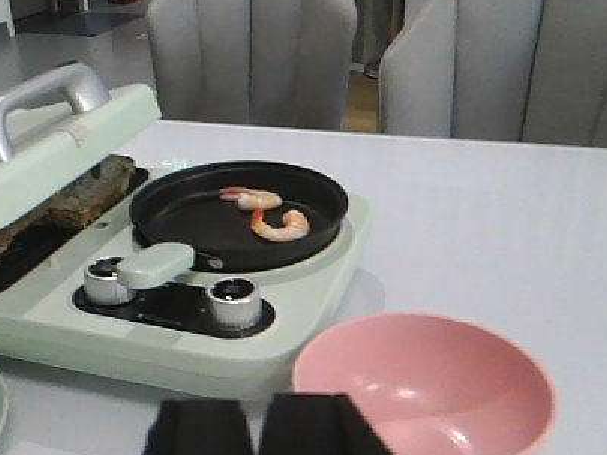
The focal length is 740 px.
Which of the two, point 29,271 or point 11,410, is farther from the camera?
point 29,271

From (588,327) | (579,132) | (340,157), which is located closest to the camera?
(588,327)

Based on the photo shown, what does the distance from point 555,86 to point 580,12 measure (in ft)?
0.390

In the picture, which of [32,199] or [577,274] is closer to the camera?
[32,199]

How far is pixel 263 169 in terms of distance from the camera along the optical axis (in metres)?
0.620

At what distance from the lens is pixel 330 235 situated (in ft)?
1.685

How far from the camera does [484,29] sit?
1.302m

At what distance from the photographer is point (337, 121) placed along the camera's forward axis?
1773mm

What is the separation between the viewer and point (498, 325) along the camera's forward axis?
0.550 meters

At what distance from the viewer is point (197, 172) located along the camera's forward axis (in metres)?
0.610

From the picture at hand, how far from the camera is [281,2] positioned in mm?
1771

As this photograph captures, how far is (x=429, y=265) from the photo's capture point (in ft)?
2.072

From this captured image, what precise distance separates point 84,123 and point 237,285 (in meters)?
0.181

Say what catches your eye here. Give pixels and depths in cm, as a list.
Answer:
- pan (200, 216): 58.2 cm
- pink bowl (426, 394): 44.3 cm

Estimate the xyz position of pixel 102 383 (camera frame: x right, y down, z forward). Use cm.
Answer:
(-13.2, 10.3, 47.5)

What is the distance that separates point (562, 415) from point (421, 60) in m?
0.913

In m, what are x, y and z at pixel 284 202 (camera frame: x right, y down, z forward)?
(-0.016, -0.020, 0.608)

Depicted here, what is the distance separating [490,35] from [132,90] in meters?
0.866
